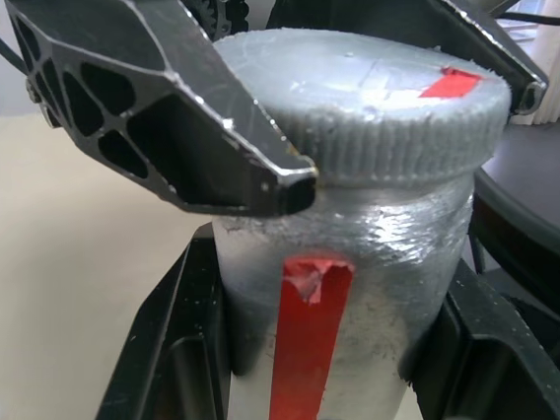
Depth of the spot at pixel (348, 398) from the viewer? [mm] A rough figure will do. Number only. 69
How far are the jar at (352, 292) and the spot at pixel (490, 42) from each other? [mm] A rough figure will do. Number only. 45
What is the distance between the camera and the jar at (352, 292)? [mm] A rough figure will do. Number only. 56
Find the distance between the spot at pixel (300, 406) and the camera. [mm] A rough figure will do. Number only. 68
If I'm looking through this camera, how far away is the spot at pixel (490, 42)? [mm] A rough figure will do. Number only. 61
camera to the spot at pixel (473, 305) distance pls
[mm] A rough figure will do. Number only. 64
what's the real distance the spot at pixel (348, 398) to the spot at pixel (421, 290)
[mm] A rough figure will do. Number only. 25
